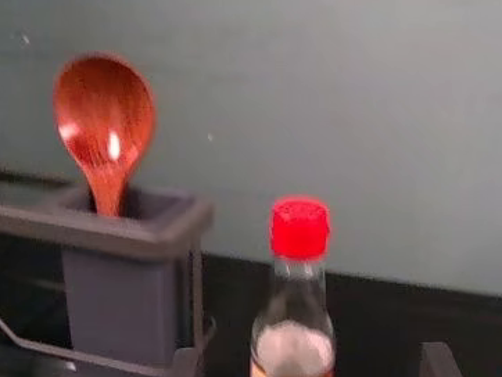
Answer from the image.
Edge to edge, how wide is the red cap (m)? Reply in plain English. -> Close to 0.029 m.
